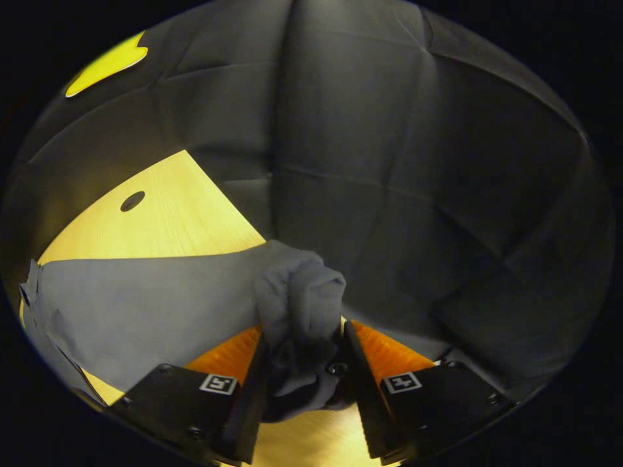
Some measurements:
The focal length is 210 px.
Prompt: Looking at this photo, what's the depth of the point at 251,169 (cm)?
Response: 51.5 centimeters

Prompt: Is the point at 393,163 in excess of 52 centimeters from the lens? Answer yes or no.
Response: no

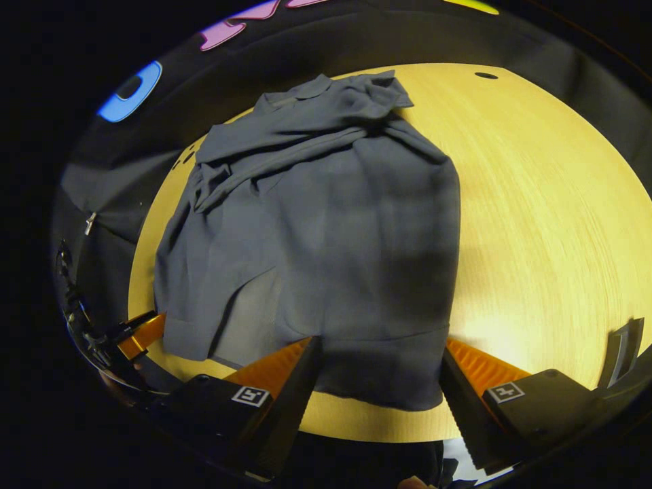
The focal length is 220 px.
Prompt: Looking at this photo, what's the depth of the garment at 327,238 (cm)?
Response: 19.2 centimeters

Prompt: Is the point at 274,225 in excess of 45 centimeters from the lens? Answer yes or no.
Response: no

